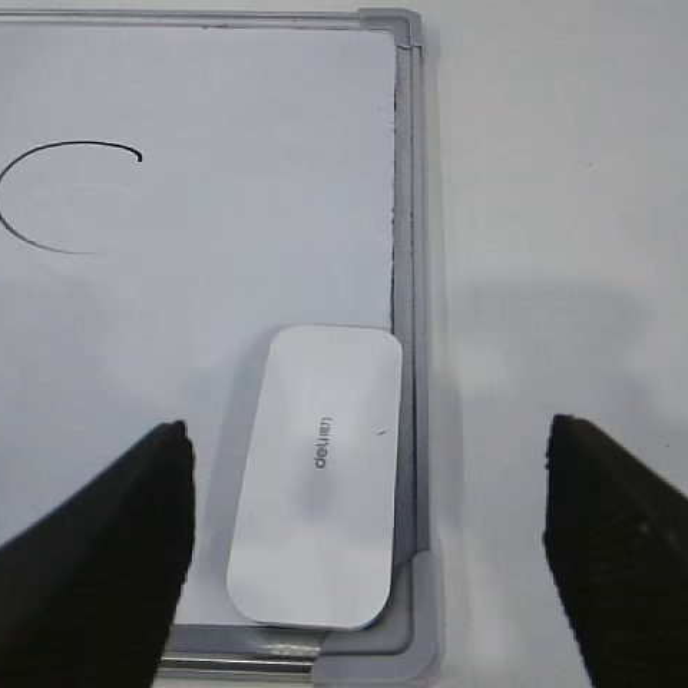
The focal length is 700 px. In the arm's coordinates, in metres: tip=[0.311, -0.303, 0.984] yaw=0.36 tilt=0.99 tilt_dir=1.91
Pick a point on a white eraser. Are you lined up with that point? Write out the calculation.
White eraser: pixel (321, 475)
Spot straight below the gripper: (349, 622)
Gap right in the image ≈ -0.011 m
Gap up in the image ≈ 0.053 m
Image right, in the arm's axes = (cos(yaw), sin(yaw)) = (cos(0.36), sin(0.36)) = (0.936, 0.352)
Image up, in the arm's axes = (-sin(yaw), cos(yaw)) = (-0.352, 0.936)
Move = gap right * image right + gap up * image up = -0.011 * (0.936, 0.352) + 0.053 * (-0.352, 0.936) = (-0.029, 0.046) m
New position = tip + move = (0.311, -0.303) + (-0.029, 0.046) = (0.282, -0.257) m
Length of the move = sqrt((-0.029)^2 + 0.046^2) = 0.054 m
Lined up (within 0.02 m)? 0.054 >= 0.02, so no
